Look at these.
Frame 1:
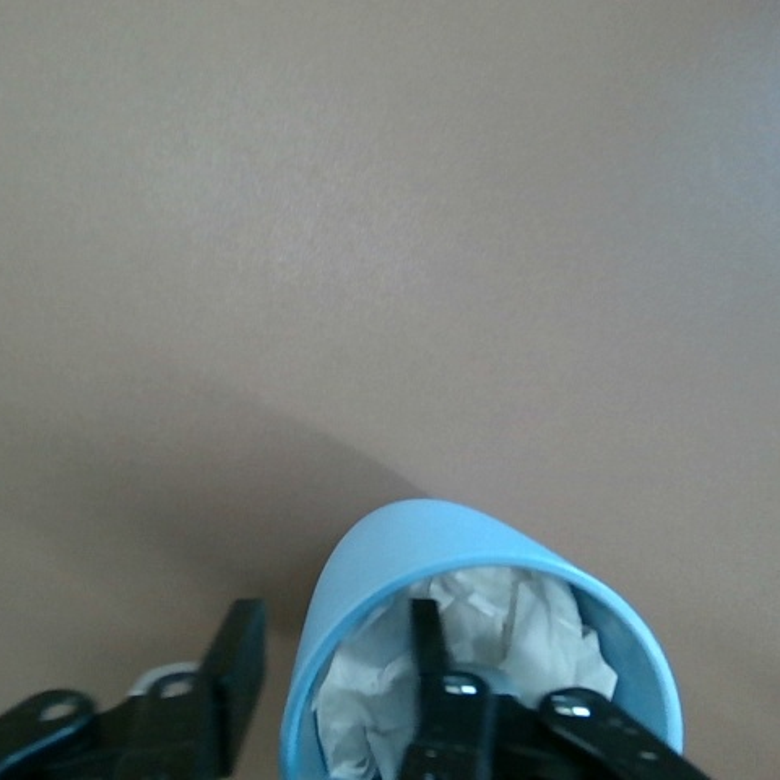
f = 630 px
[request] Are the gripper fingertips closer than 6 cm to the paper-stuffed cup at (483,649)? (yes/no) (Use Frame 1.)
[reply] Yes
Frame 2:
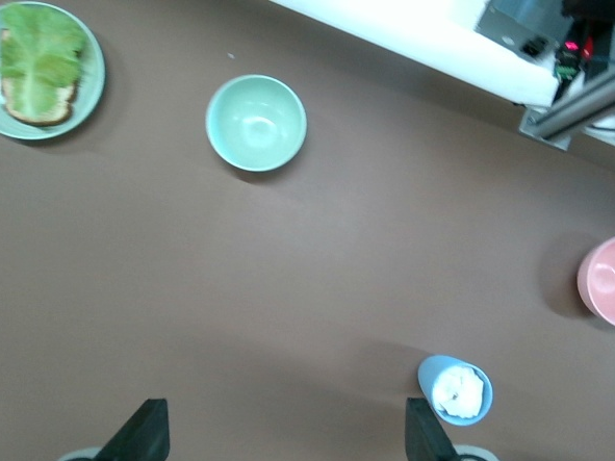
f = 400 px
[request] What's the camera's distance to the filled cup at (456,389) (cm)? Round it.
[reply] Around 54 cm.
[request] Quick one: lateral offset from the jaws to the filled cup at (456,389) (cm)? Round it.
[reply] 20 cm right to line up with the filled cup at (456,389).
